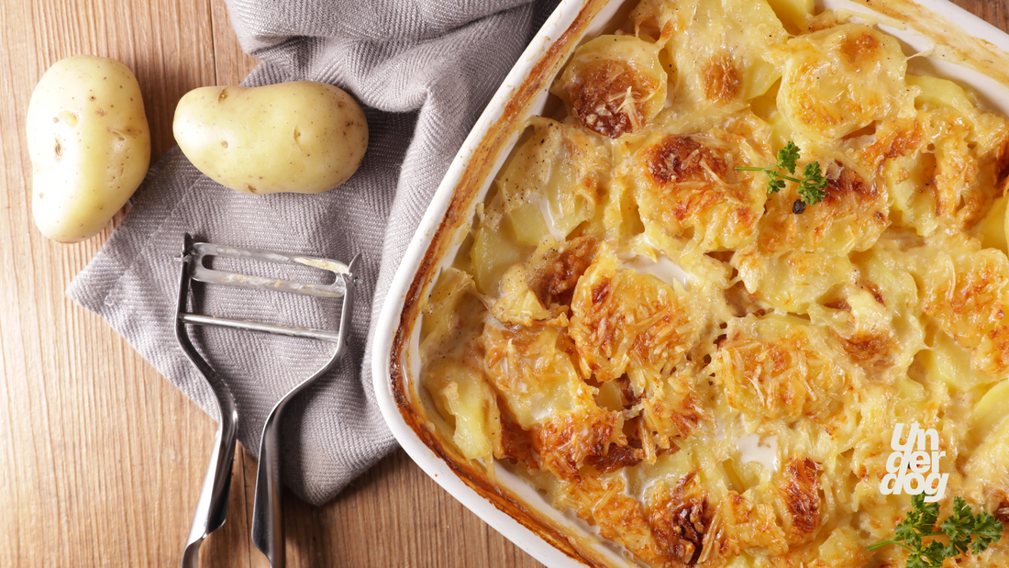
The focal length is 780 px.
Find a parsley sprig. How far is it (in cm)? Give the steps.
Location: (788, 165)
Edge pixels: (738, 166), (826, 189)
Span in the image = sqrt((826 - 738)^2 + (189 - 166)^2) = 91 px
Physical span: about 2.9 cm
Distance = focal length * physical span / span in the image = 780 * 2.9 / 91 = 24.9 cm
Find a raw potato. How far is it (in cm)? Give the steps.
Location: (273, 135)
Edge pixels: (172, 128), (366, 141)
Span in the image = sqrt((366 - 172)^2 + (141 - 128)^2) = 194 px
Physical span: about 7.7 cm
Distance = focal length * physical span / span in the image = 780 * 7.7 / 194 = 31.0 cm
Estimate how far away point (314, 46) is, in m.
0.33
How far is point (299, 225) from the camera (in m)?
0.33
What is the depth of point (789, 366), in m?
0.27
